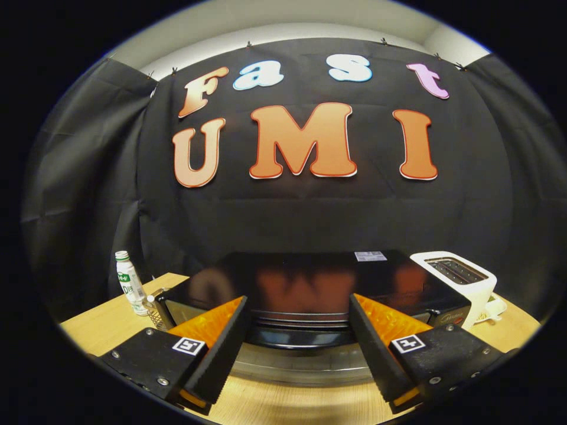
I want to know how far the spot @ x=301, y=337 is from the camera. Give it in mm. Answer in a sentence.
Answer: Its depth is about 115 millimeters.
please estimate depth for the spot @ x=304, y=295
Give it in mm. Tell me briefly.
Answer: Somewhere near 166 millimeters.
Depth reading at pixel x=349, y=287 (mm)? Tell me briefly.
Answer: Maybe 174 millimeters.
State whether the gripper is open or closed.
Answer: The gripper is open.
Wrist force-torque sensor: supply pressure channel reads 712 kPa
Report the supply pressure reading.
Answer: The supply pressure reading is 712 kPa.
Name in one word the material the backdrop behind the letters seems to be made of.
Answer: Fabric
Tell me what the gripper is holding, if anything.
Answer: The gripper isn't holding anything.
